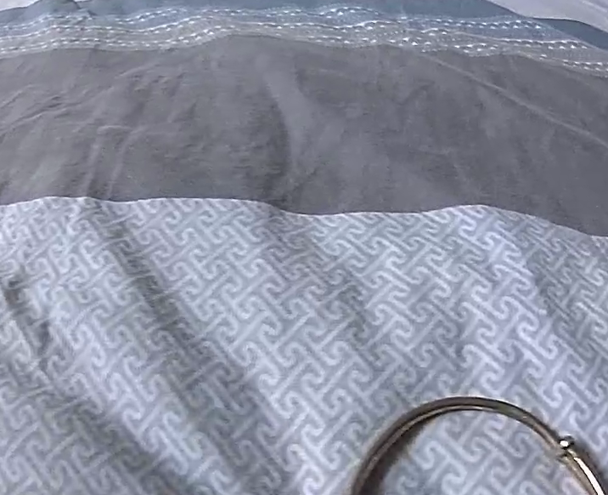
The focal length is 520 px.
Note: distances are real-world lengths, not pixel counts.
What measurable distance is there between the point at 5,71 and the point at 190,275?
21.8 centimetres

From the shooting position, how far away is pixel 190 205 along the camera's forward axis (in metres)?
0.166

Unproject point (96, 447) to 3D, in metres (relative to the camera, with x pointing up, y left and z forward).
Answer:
(-0.042, 0.048, 0.105)

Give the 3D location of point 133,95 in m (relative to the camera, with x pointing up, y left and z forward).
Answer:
(0.073, 0.078, 0.226)

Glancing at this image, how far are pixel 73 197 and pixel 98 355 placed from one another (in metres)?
0.069

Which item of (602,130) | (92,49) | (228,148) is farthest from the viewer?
(92,49)

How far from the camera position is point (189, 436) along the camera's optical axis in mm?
108

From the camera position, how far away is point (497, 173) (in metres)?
0.185

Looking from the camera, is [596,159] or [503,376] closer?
[503,376]

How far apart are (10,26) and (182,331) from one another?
0.328 meters

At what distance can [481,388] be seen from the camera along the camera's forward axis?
0.391ft

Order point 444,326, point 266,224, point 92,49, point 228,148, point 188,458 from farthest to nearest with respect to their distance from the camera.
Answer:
point 92,49 → point 228,148 → point 266,224 → point 444,326 → point 188,458

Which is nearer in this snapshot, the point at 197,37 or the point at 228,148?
the point at 228,148

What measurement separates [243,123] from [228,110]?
0.014 meters

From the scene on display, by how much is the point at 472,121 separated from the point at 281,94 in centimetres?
8.2

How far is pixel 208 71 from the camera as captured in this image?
24.4cm

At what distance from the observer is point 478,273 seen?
0.478 ft

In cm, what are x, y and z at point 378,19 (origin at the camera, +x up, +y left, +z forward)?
(14.6, -4.1, 30.7)

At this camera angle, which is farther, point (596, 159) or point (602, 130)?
point (602, 130)

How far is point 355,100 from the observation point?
0.730 feet

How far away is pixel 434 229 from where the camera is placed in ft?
0.525

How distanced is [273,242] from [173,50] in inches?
6.63

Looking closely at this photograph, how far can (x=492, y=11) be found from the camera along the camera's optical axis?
1.113 ft
